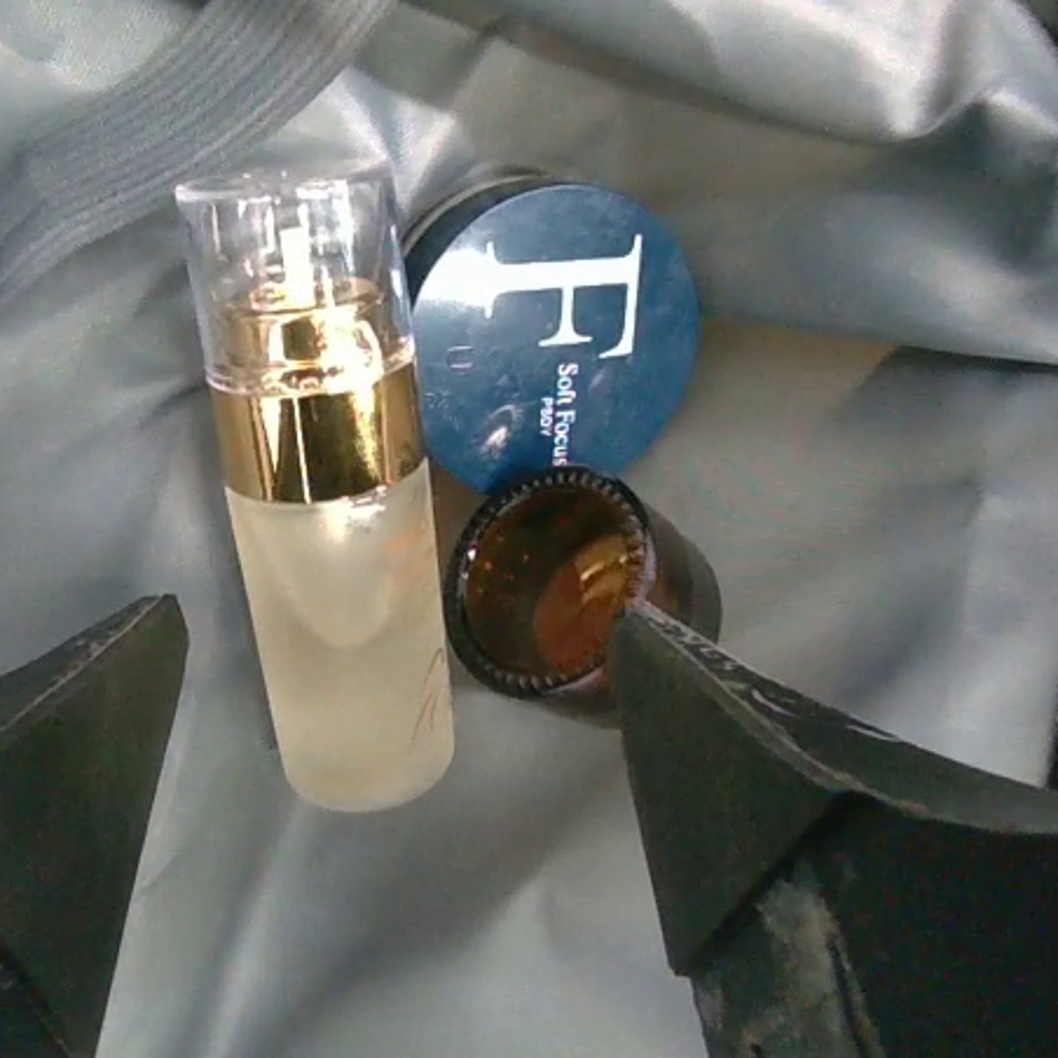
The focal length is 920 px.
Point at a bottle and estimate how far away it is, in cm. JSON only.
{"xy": [293, 251], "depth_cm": 14.6}
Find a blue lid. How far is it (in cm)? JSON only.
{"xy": [553, 296], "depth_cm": 17.5}
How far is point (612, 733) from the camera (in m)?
0.182
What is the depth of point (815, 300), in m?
0.172
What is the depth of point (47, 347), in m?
0.169
